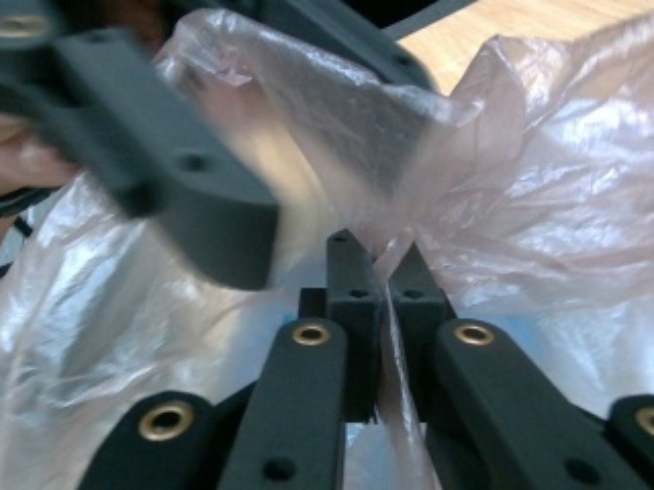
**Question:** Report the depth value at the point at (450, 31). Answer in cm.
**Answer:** 47.4

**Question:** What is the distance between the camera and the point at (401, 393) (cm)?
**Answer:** 8.0

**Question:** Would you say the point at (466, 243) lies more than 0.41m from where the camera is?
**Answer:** no

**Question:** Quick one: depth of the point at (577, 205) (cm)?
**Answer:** 17.3

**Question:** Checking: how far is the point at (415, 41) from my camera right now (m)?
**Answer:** 0.479

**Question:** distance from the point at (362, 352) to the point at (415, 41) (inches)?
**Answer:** 18.7

